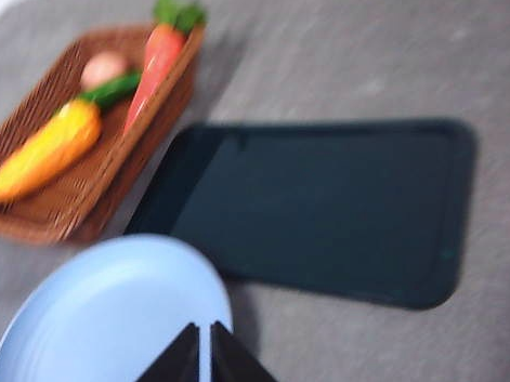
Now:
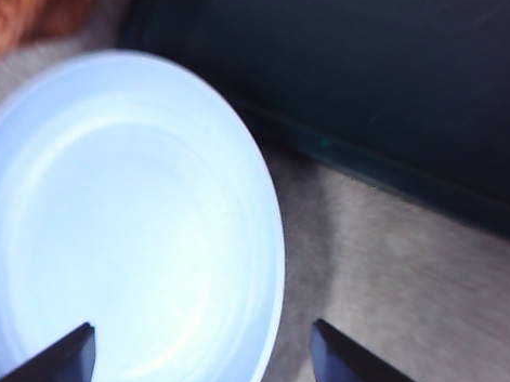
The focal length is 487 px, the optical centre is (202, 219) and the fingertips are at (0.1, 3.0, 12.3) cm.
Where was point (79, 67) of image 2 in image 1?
[104, 245]
